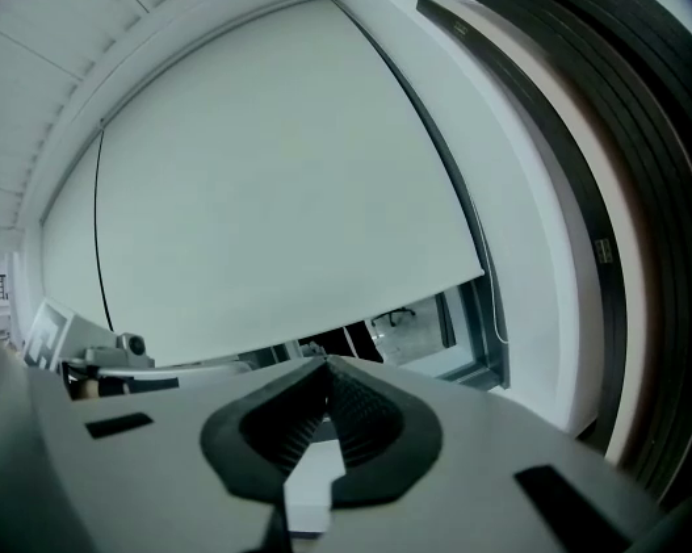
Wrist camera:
Do you have the blind in sight?
Yep
Estimate the distance that separates the spot at 302,252 and the spot at 475,125. In inches, please. Roughly is fine. Digits only.
26
